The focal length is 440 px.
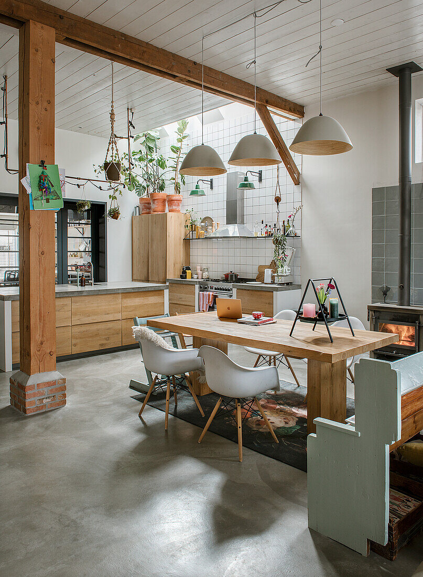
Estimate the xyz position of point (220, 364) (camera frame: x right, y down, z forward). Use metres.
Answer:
(0.06, 0.50, 2.86)

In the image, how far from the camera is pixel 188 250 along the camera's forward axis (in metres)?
7.94

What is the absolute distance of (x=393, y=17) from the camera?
371 centimetres

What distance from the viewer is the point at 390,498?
85.7 inches

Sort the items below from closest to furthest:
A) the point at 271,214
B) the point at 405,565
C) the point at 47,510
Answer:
the point at 405,565 < the point at 47,510 < the point at 271,214

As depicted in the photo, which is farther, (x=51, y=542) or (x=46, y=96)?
(x=46, y=96)

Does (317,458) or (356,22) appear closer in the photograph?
(317,458)

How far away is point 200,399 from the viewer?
4.05m

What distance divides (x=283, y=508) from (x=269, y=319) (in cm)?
186

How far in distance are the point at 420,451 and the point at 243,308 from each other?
4195mm

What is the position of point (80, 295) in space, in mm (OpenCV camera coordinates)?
(-1627, 88, 5430)

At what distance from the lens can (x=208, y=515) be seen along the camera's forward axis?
7.48ft

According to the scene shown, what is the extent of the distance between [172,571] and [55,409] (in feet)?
7.46

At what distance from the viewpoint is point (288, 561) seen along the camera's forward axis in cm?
193

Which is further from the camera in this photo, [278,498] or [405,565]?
[278,498]

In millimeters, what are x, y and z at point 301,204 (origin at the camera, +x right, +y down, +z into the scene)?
(1283, -1197, 6234)

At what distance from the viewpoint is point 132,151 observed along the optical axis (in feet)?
25.4

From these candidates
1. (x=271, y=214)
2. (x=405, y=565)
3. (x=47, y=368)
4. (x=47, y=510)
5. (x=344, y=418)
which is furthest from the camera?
(x=271, y=214)

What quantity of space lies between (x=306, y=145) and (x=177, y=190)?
467 cm

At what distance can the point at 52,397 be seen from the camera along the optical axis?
377 cm

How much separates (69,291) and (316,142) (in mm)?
3437

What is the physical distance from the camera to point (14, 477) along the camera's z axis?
267 centimetres

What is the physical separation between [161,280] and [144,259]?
0.61 metres
